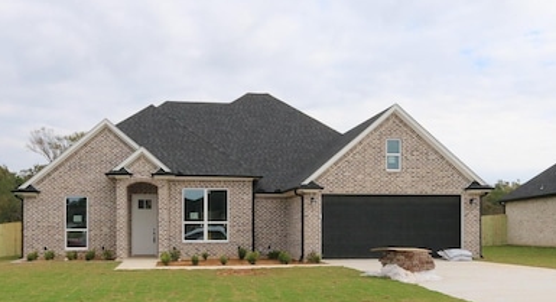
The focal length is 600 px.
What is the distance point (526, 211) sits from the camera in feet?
110

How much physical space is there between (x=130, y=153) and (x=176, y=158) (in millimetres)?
1748

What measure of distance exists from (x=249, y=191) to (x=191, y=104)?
7209 millimetres

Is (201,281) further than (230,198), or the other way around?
(230,198)

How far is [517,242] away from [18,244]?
86.2 feet

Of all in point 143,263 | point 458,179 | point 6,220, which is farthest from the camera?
point 6,220

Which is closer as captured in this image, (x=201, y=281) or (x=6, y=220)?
(x=201, y=281)

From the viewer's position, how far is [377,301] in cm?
1151

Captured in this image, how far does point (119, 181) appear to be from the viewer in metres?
21.1

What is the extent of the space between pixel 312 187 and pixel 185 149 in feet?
17.8

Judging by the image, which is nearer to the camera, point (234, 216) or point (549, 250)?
point (234, 216)

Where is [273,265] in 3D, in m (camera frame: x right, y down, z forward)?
(-0.16, 3.86, 20.08)

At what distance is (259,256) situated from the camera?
21685 millimetres

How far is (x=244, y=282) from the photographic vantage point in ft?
48.0

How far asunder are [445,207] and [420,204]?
38.0 inches

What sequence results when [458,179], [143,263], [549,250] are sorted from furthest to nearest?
[549,250]
[458,179]
[143,263]

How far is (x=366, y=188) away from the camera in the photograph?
22.4 m

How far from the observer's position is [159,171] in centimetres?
2116

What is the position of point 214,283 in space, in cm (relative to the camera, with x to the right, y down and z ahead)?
(-153, 321, 1420)

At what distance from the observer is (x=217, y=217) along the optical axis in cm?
2223

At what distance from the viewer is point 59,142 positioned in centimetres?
5062

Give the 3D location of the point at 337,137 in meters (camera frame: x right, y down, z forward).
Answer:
(2.58, -0.56, 26.66)

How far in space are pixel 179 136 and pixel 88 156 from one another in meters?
3.89
